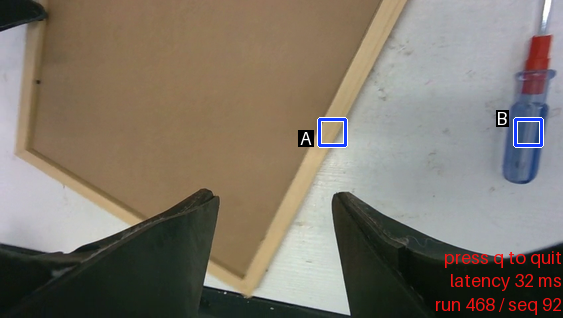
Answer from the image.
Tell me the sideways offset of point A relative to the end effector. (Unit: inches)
2.0 in to the right to line up with point A.
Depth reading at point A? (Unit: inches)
Around 9.9 in.
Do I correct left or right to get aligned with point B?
Going by the photo, right.
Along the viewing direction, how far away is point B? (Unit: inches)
8.1 in from the camera.
